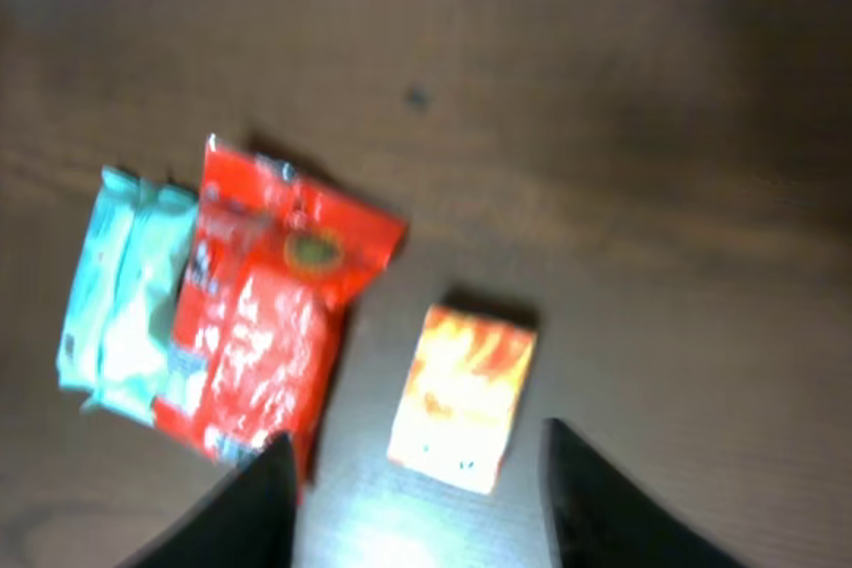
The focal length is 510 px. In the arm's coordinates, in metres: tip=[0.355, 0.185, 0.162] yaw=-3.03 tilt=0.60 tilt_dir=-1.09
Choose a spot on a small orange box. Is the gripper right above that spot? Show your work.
Small orange box: at (474, 349)
Where the gripper would land: (484, 397)
Gap right in the picture ≈ -0.004 m
Gap up in the picture ≈ 0.021 m
Picture right, in the arm's axes = (cos(yaw), sin(yaw)) = (cos(-3.03), sin(-3.03)) = (-0.994, -0.111)
Picture up, in the arm's axes = (-sin(yaw), cos(yaw)) = (0.111, -0.994)
Move = gap right · picture right + gap up · picture up = -0.004 · (-0.994, -0.111) + 0.021 · (0.111, -0.994) = (0.006, -0.020) m
New position = tip + move = (0.355, 0.185) + (0.006, -0.020) = (0.361, 0.165) m
Length of the move = √(0.006² + (-0.020)²) = 0.021 m
Lined up (within 0.02 m)? 0.021 ≥ 0.02, so no
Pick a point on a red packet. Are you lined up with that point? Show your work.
Red packet: at (295, 245)
Where the gripper would land: (484, 397)
Gap right in the picture ≈ -0.092 m
Gap up in the picture ≈ 0.072 m
Picture right, in the arm's axes = (cos(yaw), sin(yaw)) = (cos(-3.03), sin(-3.03)) = (-0.994, -0.111)
Picture up, in the arm's axes = (-sin(yaw), cos(yaw)) = (0.111, -0.994)
Move = gap right · picture right + gap up · picture up = -0.092 · (-0.994, -0.111) + 0.072 · (0.111, -0.994) = (0.099, -0.061) m
New position = tip + move = (0.355, 0.185) + (0.099, -0.061) = (0.454, 0.124) m
Length of the move = √(0.099² + (-0.061)²) = 0.116 m
Lined up (within 0.02 m)? 0.116 ≥ 0.02, so no
